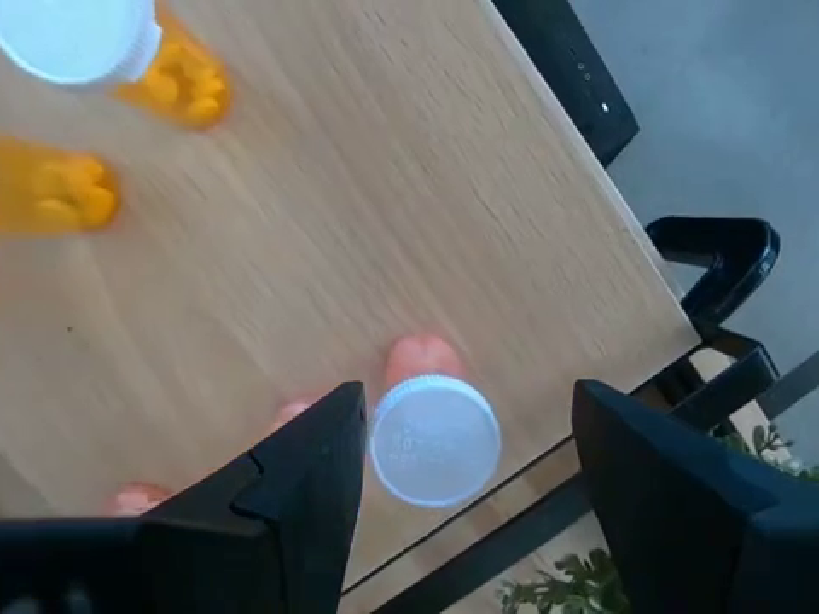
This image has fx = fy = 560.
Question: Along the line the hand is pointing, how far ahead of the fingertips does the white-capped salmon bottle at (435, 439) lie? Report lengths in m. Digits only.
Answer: 0.030

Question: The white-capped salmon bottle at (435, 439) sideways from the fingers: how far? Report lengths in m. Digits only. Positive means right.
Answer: -0.008

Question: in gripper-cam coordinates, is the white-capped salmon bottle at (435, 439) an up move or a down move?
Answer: down

